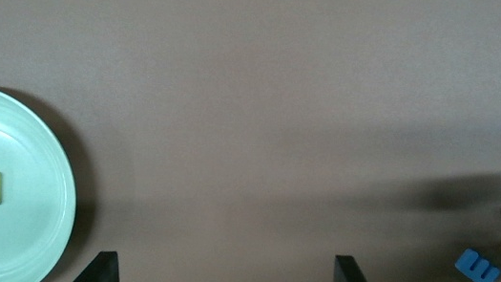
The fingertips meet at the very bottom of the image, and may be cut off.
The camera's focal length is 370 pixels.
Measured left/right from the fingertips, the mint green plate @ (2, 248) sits 9 inches left.
